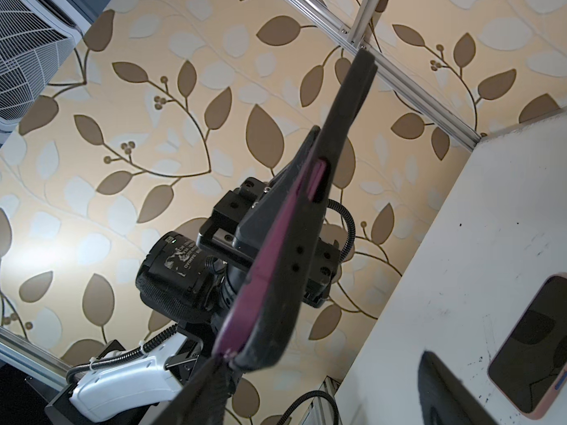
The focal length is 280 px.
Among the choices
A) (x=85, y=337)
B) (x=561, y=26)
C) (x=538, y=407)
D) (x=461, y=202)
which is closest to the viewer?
(x=538, y=407)

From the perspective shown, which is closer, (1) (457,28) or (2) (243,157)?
(1) (457,28)

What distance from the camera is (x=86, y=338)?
729 millimetres

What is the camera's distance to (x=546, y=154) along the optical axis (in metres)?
0.43

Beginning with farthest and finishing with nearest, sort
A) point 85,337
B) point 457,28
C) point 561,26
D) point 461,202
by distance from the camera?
point 85,337 > point 461,202 > point 457,28 > point 561,26

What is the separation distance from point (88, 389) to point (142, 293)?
175 mm

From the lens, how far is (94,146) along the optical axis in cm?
72.9

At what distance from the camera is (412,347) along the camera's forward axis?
1.602ft

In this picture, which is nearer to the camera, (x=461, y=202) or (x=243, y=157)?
(x=461, y=202)

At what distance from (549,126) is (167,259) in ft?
2.17

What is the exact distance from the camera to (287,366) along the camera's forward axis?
2.419ft

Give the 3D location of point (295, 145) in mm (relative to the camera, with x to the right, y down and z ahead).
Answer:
(39, -167, 736)

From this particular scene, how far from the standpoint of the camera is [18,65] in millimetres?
1850

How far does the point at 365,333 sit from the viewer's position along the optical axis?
732 millimetres

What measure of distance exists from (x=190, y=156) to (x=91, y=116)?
0.24m

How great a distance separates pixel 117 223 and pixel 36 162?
21.4 cm

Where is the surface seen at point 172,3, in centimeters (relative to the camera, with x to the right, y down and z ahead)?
(-27.0, -48.7, 73.4)

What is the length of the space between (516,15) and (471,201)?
32.4 cm

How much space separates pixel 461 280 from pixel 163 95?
77.3 centimetres

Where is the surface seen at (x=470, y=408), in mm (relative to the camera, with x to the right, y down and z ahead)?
(45, 44, 60)

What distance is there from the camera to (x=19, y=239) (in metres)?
0.73

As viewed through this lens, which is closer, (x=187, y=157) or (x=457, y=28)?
(x=457, y=28)

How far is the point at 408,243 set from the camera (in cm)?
73.7
